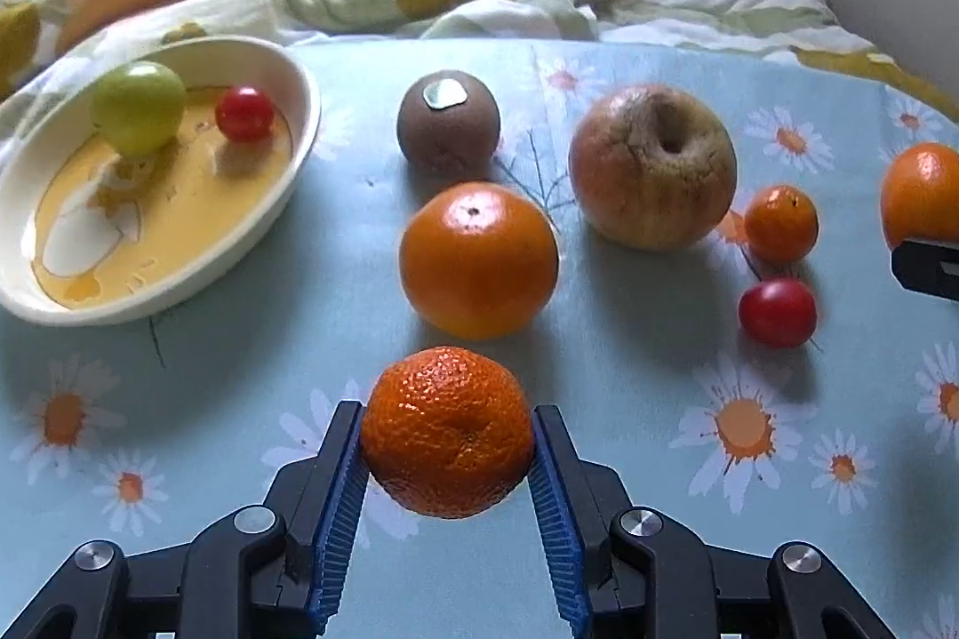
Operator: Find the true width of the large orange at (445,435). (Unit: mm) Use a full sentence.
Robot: The real-world width of the large orange at (445,435) is close to 34 mm.
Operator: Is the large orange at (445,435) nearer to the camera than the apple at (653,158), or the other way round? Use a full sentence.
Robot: Of the apple at (653,158) and the large orange at (445,435), nearest the camera position is the large orange.
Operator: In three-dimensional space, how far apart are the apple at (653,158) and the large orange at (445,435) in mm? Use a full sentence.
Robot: In the real scene, the apple at (653,158) and the large orange at (445,435) are separated by 142 mm, point to point.
